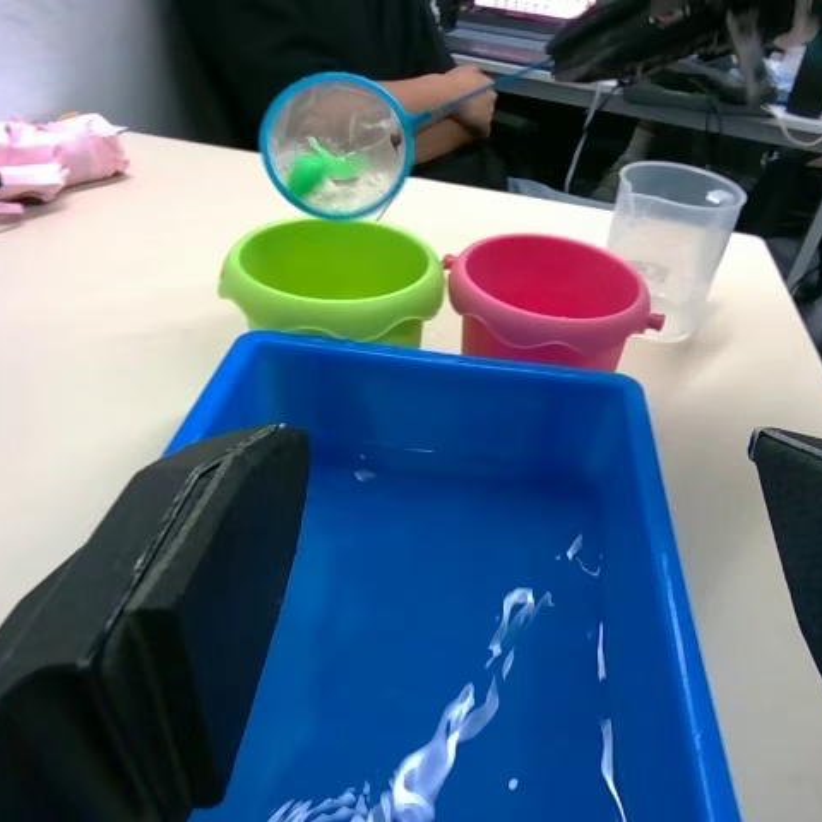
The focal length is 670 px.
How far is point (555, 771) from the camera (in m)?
0.224
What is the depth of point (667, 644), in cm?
20.5
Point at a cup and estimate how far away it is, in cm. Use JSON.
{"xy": [675, 214], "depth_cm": 44.3}
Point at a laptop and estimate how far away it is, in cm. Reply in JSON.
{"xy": [497, 29], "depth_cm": 103.9}
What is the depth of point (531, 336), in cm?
32.6
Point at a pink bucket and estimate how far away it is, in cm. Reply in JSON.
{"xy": [511, 283], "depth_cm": 40.5}
